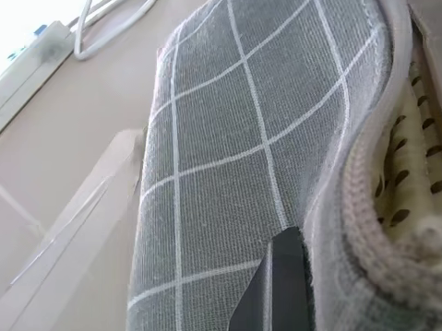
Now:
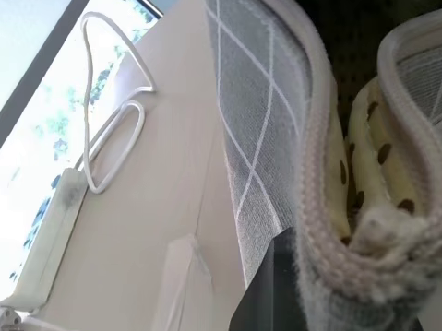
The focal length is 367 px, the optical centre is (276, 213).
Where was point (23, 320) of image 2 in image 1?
out of view
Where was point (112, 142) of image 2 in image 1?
[115, 13]
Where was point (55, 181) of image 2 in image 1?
[40, 29]
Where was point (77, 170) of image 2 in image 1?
[69, 29]
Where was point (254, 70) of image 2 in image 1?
moved
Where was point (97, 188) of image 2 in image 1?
[80, 54]
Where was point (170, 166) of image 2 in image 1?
[156, 56]
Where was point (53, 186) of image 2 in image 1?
[36, 34]
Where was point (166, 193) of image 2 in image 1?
[140, 81]
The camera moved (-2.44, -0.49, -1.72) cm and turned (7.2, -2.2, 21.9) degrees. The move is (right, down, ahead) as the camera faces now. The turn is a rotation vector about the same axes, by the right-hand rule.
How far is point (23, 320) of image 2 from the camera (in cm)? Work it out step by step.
In image 1: out of view, so can't triangulate
Depth ≈ 40.1 cm
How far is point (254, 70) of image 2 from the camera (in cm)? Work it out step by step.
In image 1: it moved, so can't triangulate
Depth ≈ 9.6 cm
